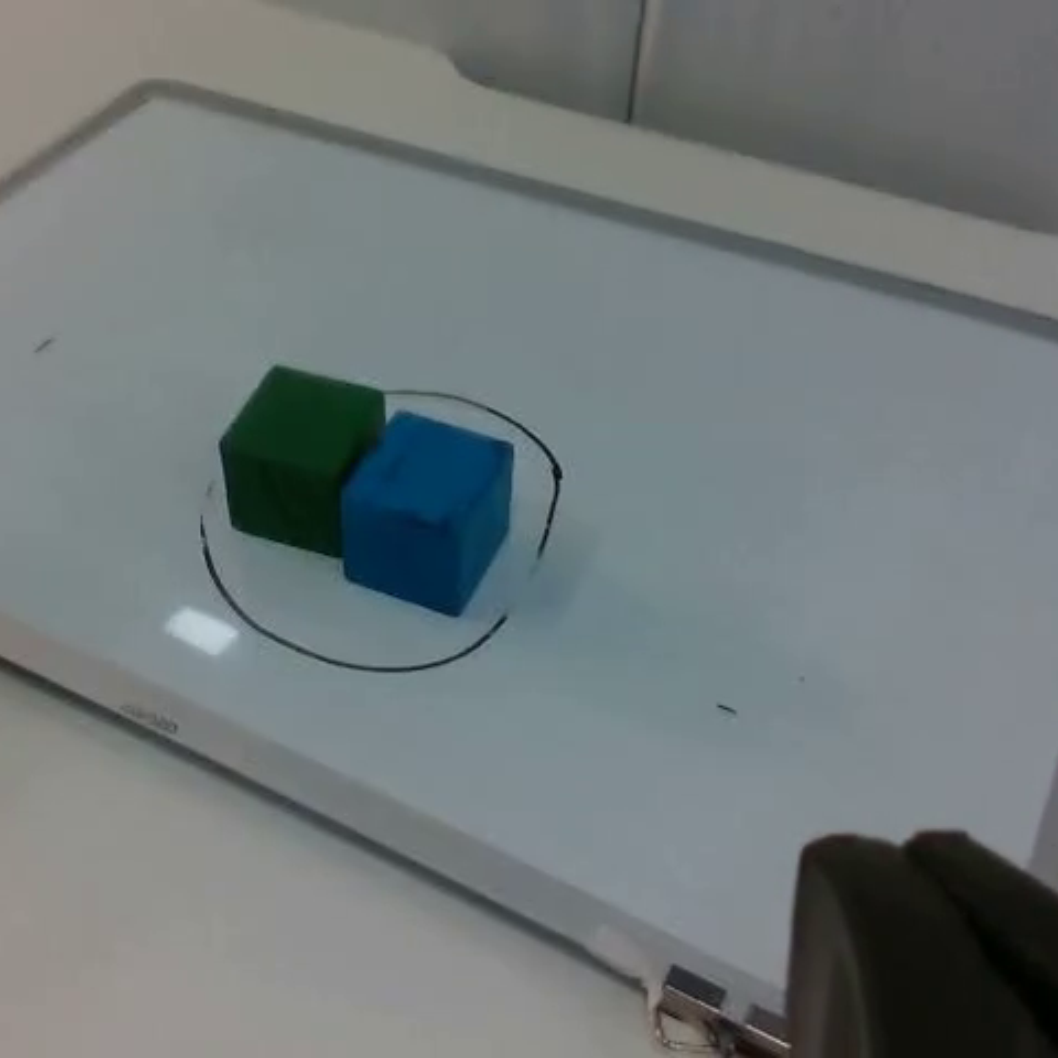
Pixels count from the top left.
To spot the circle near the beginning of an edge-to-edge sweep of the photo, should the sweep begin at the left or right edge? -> Left.
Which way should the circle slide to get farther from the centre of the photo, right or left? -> Left.
